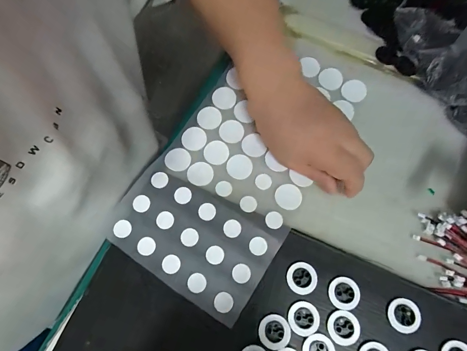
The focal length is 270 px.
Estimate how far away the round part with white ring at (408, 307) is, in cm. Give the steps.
Edges: (404, 297), (404, 334)
Physical size ≈ 3.3 cm
Apparent size = 334 − 297 = 37 px
Distance from the camera = focal length × physical size ÷ apparent size = 270 × 3.3 ÷ 37 = 24.1 cm
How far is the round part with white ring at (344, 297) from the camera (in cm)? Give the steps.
Edges: (344, 276), (344, 310)
Physical size ≈ 3.1 cm
Apparent size = 310 − 276 = 34 px
Distance from the camera = focal length × physical size ÷ apparent size = 270 × 3.1 ÷ 34 = 24.6 cm
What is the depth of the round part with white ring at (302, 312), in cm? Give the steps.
Edges: (303, 300), (303, 337)
Physical size ≈ 3.3 cm
Apparent size = 337 − 300 = 37 px
Distance from the camera = focal length × physical size ÷ apparent size = 270 × 3.3 ÷ 37 = 24.1 cm
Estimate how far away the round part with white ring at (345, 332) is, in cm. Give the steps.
Edges: (344, 310), (344, 346)
Physical size ≈ 3.2 cm
Apparent size = 346 − 310 = 36 px
Distance from the camera = focal length × physical size ÷ apparent size = 270 × 3.2 ÷ 36 = 24.0 cm
